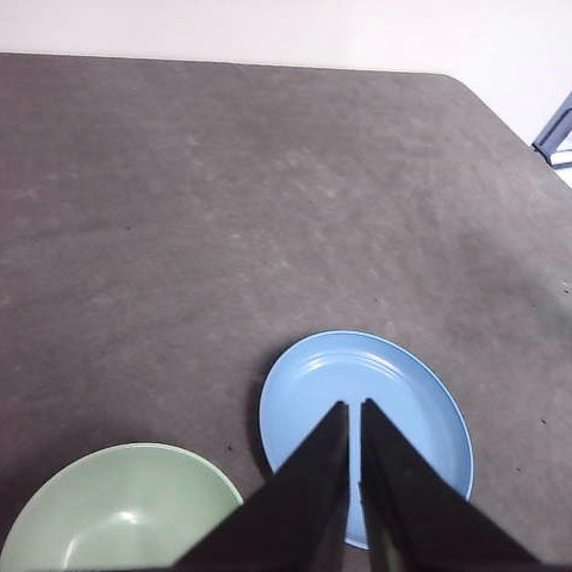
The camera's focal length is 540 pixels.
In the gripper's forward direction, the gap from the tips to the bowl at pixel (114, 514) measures 7.2 inches.
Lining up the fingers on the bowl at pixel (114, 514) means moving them 6.4 inches left and 7.8 inches down.
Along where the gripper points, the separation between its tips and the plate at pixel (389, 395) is 13.5 inches.
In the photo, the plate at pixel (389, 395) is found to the right of the gripper.
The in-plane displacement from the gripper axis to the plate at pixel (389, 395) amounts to 1.2 inches right and 8.2 inches down.
